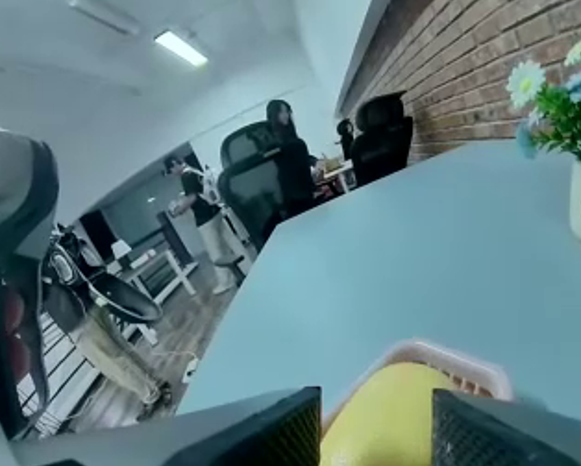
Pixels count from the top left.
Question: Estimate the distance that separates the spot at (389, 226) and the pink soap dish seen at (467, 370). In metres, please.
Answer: 0.365 m

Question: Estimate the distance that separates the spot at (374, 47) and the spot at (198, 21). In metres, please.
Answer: 2.814 m

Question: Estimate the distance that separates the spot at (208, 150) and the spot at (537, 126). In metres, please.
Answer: 4.889 m

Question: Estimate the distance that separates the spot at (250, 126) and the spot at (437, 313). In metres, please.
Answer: 1.196 m

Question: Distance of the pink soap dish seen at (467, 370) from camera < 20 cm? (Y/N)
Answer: Y

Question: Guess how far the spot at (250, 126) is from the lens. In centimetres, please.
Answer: 123.8 cm

